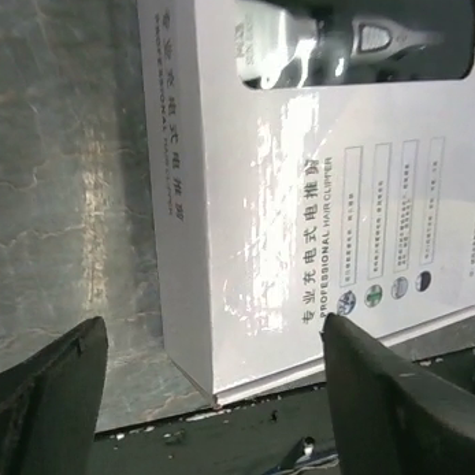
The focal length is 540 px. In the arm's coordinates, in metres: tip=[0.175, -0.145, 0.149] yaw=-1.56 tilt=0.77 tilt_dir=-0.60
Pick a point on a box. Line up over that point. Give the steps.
Box: at (319, 189)
Going straight down, the gripper lands at: (77, 234)
Offset right in the image: about 0.104 m
Offset up in the image: about 0.023 m
Image right, in the arm's axes = (cos(yaw), sin(yaw)) = (cos(-1.56), sin(-1.56)) = (0.011, -1.000)
Image up, in the arm's axes = (-sin(yaw), cos(yaw)) = (1.000, 0.011)
Move = offset right * image right + offset up * image up = 0.104 * (0.011, -1.000) + 0.023 * (1.000, 0.011) = (0.024, -0.104) m
New position = tip + move = (0.175, -0.145) + (0.024, -0.104) = (0.199, -0.249) m
Distance to move = sqrt(0.024^2 + (-0.104)^2) = 0.107 m
Lined up already (within 0.02 m)? 0.107 >= 0.02, so no
